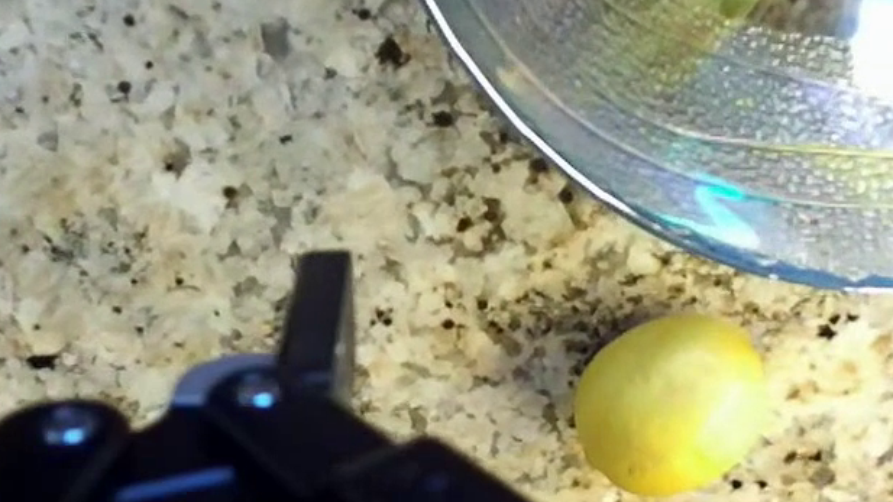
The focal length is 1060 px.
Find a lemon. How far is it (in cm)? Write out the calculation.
Pixel: (669, 404)
Edges: (577, 437), (767, 373)
Span in the image = √((767 - 577)² + (437 - 373)²) = 200 px
Real span ≈ 6.8 cm
Depth = focal length × real span / span in the image = 1060 × 6.8 / 200 = 36.0 cm
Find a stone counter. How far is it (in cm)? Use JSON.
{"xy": [138, 116], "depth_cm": 34.4}
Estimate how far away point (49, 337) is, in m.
0.377
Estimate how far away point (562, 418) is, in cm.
41.0
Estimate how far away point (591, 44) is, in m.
0.290
